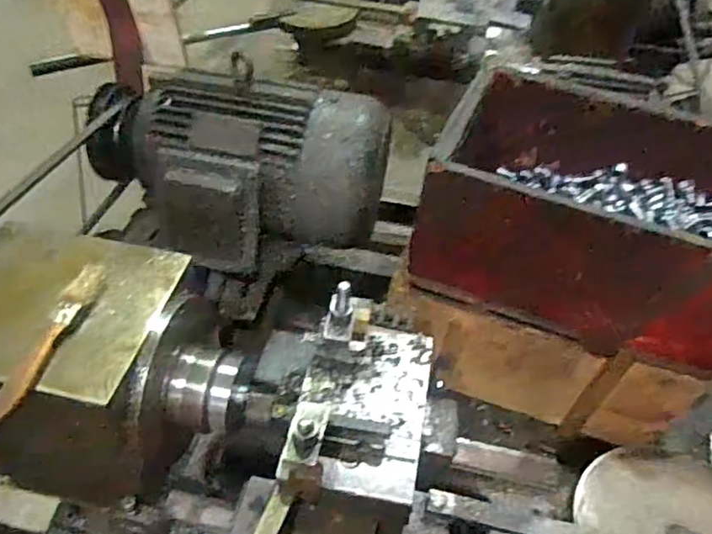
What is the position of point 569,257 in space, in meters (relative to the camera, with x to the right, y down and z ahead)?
(0.206, -0.006, 0.571)

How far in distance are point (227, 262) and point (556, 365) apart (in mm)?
412

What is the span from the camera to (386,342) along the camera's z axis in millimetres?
561

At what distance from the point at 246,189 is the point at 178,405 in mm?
270

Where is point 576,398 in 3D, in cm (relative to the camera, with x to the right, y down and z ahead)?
(26.2, 15.9, 68.4)

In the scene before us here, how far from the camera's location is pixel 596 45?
121.8 cm

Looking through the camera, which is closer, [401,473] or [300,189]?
[401,473]

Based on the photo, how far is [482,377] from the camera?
0.717m

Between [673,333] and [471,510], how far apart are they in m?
0.275

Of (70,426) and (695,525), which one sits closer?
(695,525)

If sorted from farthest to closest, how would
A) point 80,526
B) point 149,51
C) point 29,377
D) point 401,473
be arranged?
point 149,51
point 80,526
point 401,473
point 29,377

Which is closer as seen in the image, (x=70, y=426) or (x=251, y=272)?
(x=70, y=426)

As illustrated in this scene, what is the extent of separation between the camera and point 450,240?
2.017ft

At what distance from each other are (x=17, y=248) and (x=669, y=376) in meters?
0.666

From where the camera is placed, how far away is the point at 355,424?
1.540ft

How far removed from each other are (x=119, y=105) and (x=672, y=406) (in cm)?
75.6

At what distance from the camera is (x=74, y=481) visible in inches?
23.94

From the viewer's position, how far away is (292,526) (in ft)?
1.509

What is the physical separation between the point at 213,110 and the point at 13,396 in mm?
432

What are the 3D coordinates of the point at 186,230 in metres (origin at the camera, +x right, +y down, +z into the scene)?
(-0.204, -0.041, 0.689)

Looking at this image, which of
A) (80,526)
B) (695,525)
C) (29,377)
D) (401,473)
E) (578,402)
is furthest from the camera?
(578,402)

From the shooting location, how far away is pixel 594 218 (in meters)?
0.539

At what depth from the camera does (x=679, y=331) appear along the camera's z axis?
0.575 meters
